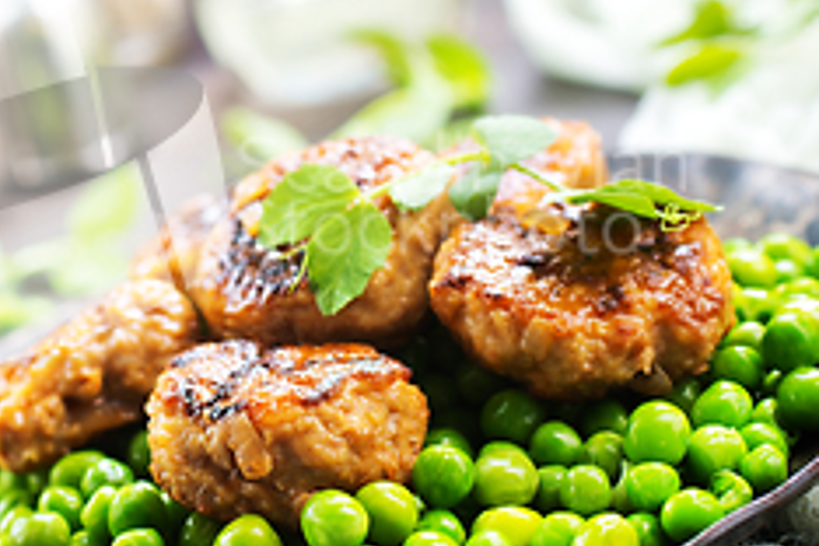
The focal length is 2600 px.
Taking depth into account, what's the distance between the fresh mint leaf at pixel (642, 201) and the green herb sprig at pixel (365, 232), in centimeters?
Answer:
5.2 cm.
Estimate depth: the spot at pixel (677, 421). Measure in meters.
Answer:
0.474 m.
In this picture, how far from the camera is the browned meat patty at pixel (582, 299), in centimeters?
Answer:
48.2 cm.
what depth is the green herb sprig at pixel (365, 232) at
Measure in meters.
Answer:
0.491 m.
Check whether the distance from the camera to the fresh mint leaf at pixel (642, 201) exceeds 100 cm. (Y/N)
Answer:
N.
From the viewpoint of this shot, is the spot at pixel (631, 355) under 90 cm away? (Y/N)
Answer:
Y.
